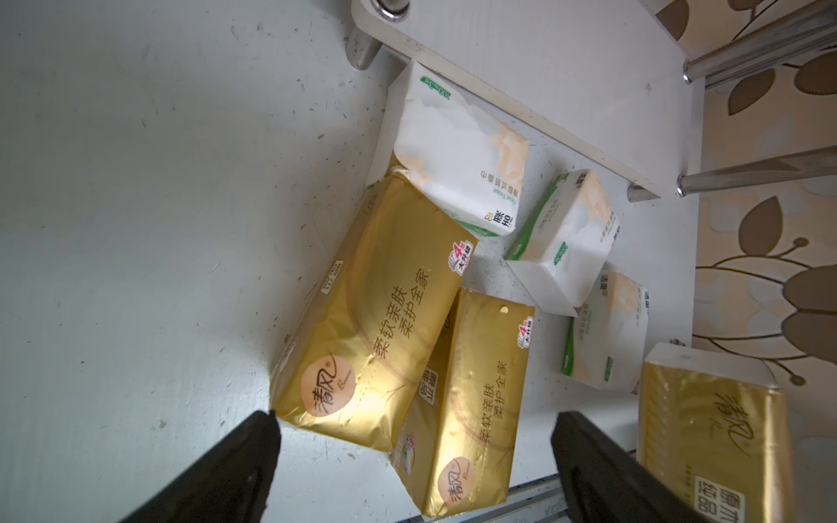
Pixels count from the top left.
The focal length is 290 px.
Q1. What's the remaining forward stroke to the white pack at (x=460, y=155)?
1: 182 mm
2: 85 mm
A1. 1: 182 mm

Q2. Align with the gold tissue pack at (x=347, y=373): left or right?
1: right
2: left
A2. 2: left

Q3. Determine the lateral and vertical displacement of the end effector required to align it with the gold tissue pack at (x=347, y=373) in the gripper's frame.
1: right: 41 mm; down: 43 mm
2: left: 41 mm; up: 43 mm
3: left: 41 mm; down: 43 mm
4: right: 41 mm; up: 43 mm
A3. 3: left: 41 mm; down: 43 mm

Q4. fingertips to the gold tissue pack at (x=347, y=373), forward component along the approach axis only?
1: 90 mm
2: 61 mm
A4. 2: 61 mm

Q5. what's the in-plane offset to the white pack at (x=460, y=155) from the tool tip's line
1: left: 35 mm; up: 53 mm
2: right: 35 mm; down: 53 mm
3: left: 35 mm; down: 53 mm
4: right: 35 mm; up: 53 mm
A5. 4: right: 35 mm; up: 53 mm

